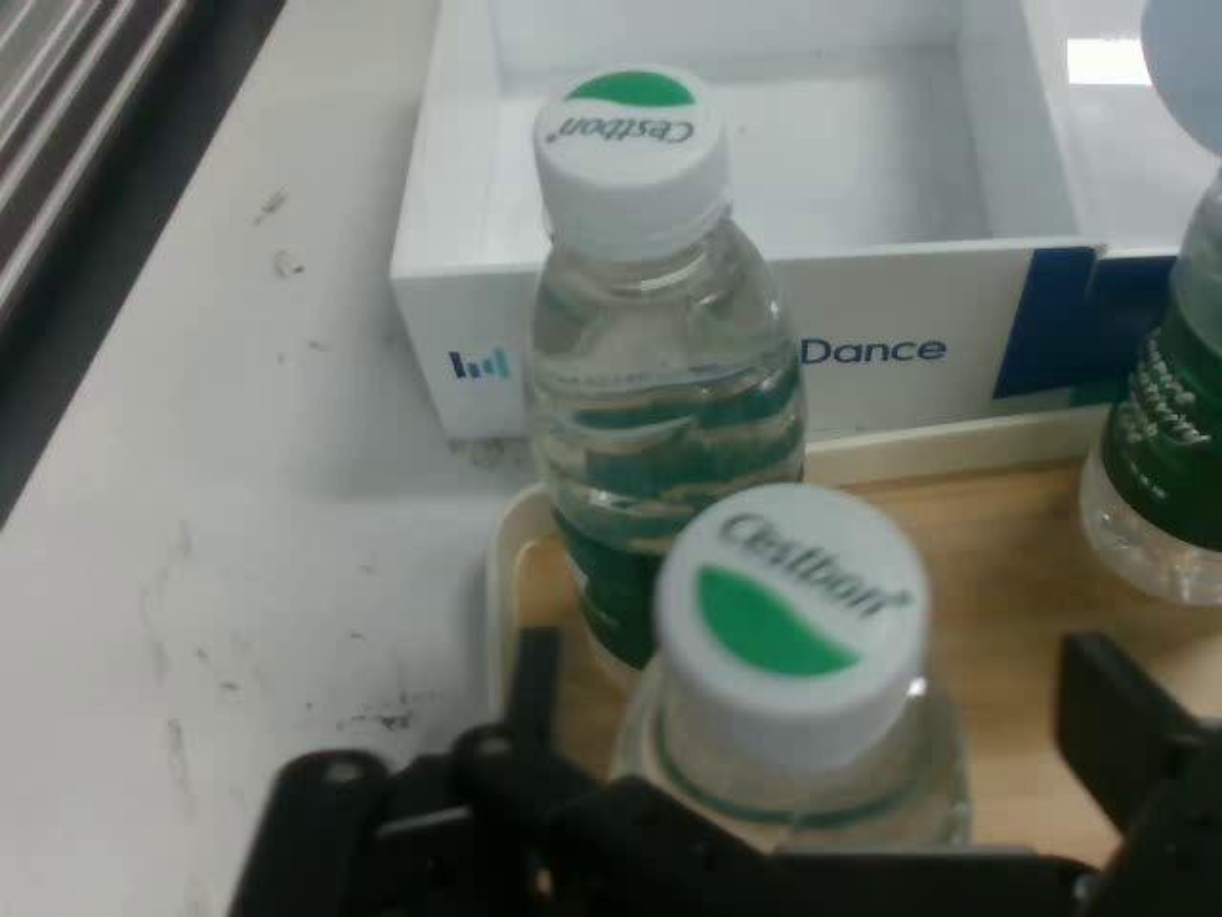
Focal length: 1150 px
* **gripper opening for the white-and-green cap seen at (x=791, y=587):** 3.5 cm
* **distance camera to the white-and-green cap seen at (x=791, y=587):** 15.7 cm
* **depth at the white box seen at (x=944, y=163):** 44.4 cm
